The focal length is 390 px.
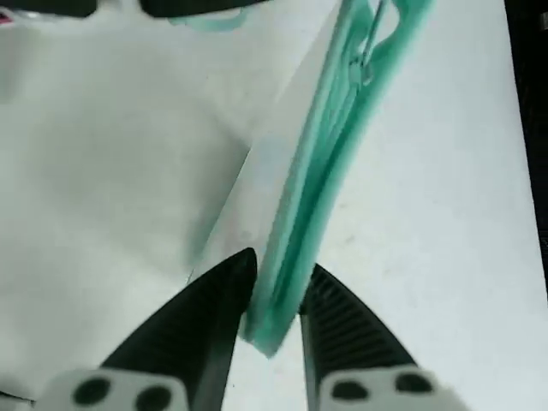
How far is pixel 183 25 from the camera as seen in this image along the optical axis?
0.272 m

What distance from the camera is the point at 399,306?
0.356 m

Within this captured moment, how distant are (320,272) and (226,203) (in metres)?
0.179

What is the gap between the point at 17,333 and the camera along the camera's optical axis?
25.3 centimetres

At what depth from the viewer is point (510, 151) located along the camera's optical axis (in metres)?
0.382

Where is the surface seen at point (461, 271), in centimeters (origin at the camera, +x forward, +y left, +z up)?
(37.6, -17.3, -6.3)

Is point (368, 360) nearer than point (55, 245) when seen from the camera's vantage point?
Yes

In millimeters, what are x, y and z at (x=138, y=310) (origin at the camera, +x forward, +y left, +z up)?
(276, 103, -74)

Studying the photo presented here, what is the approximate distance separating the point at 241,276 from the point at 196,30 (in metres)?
0.219

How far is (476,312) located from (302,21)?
1.041 ft

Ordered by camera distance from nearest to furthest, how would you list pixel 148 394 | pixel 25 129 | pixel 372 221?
pixel 148 394
pixel 25 129
pixel 372 221

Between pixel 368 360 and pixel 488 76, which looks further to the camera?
pixel 488 76

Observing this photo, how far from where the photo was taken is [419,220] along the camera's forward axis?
354 mm

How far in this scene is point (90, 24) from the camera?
25.3 cm

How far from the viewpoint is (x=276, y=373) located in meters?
0.321

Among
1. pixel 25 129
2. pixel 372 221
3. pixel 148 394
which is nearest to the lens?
pixel 148 394

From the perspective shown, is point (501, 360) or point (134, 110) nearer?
point (134, 110)

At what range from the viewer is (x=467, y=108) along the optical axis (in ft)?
1.184

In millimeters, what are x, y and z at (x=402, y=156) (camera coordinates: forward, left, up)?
(342, -105, 44)

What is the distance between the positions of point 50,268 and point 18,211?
0.135 feet

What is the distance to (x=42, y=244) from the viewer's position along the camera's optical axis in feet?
0.829

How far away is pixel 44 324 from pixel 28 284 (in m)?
0.029

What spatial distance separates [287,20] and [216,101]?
0.277ft
